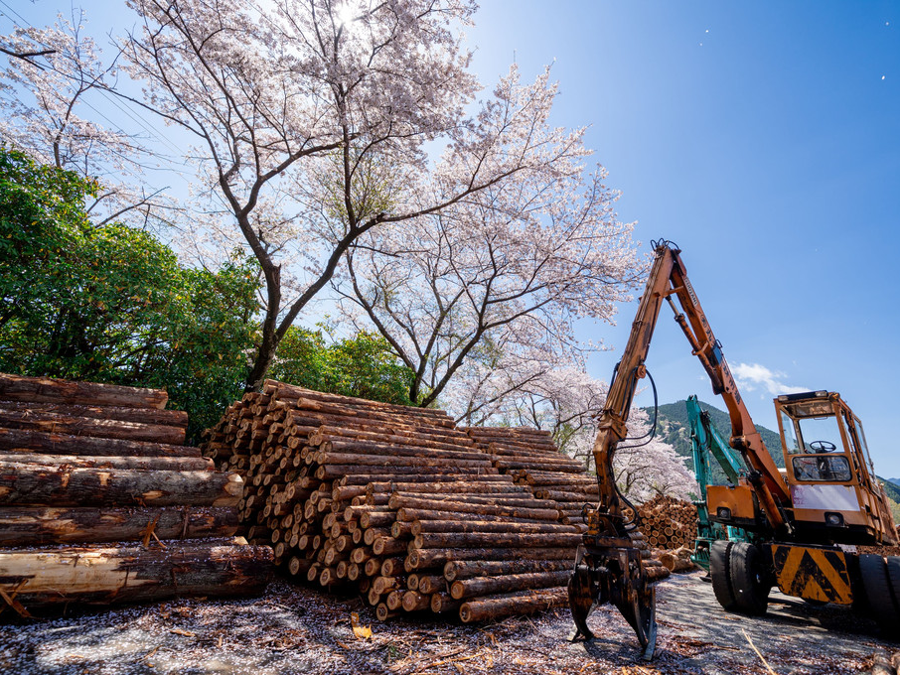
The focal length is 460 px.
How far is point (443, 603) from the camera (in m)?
5.168
